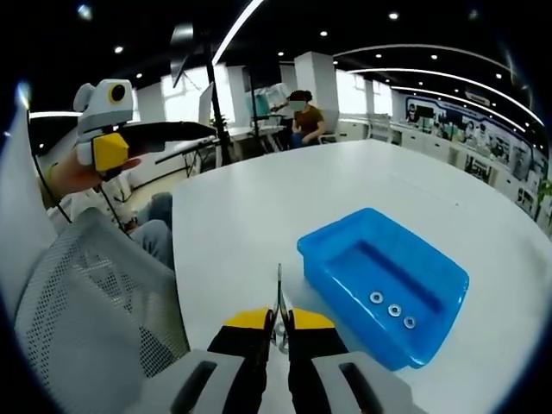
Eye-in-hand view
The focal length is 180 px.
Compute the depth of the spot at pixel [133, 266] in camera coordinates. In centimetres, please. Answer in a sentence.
Measured from the camera, the spot at pixel [133, 266] is 16.5 cm away.
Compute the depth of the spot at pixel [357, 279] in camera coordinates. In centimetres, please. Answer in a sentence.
Measured from the camera, the spot at pixel [357, 279] is 19.0 cm away.
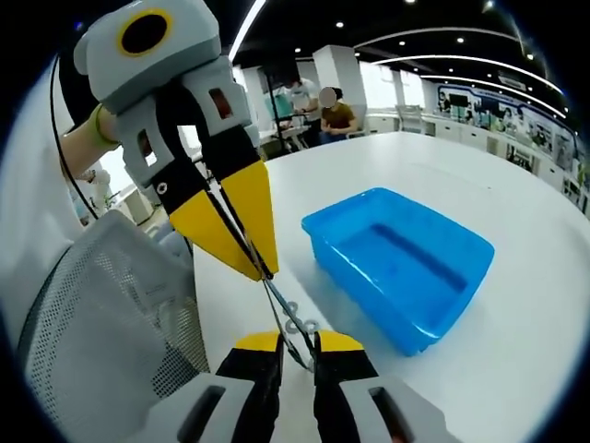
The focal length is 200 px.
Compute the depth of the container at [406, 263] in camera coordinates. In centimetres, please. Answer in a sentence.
Measured from the camera, the container at [406, 263] is 18.6 cm away.
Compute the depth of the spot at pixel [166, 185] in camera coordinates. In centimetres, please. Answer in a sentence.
Measured from the camera, the spot at pixel [166, 185] is 7.2 cm away.
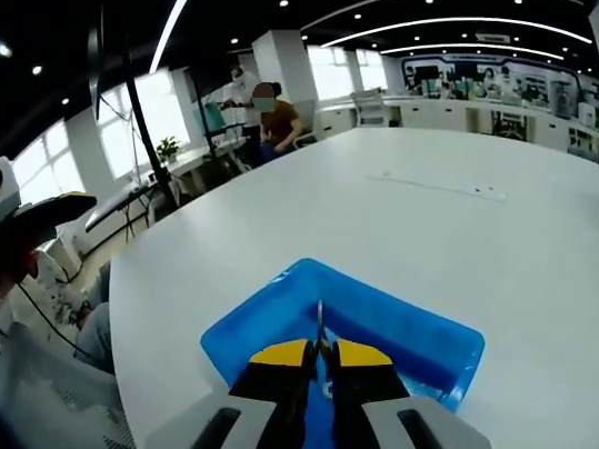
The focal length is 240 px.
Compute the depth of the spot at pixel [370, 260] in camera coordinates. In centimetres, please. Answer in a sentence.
Measured from the camera, the spot at pixel [370, 260] is 26.3 cm away.
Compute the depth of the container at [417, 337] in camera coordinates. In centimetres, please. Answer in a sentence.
Measured from the camera, the container at [417, 337] is 13.6 cm away.
